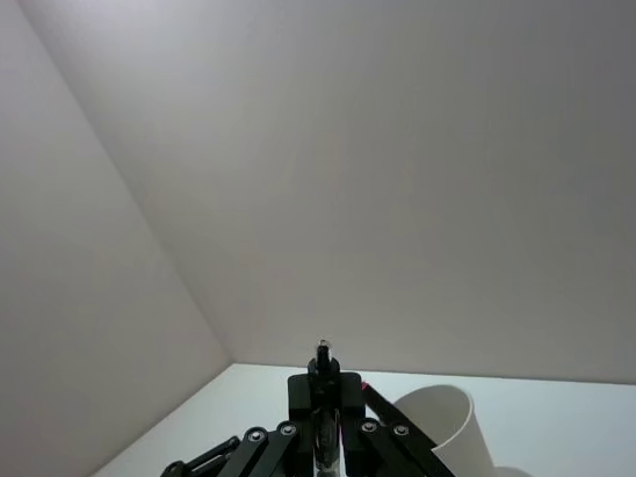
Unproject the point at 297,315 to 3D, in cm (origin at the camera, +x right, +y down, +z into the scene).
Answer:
(-3.5, 13.3, 79.2)

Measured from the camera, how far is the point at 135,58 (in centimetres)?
74.6

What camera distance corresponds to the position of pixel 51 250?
858 mm

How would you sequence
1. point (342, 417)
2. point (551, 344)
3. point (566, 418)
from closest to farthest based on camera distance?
point (342, 417), point (566, 418), point (551, 344)

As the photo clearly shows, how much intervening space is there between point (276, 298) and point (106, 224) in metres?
0.401

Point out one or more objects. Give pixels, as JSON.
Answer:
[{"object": "pen holder", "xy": [447, 431]}]

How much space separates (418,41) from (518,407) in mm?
400

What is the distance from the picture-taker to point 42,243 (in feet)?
2.787

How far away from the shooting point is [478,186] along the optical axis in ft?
1.520

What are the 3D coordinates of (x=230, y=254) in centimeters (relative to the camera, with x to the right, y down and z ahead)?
(-16.2, 3.0, 84.7)

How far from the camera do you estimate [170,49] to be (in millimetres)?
678

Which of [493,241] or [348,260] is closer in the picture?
[493,241]

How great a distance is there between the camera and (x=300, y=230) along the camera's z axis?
68.1 cm

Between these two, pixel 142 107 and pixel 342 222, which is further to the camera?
pixel 142 107

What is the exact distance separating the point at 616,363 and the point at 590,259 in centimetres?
11.9

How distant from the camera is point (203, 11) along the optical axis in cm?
60.0

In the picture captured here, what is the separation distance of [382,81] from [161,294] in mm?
706

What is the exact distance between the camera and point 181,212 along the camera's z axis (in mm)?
894
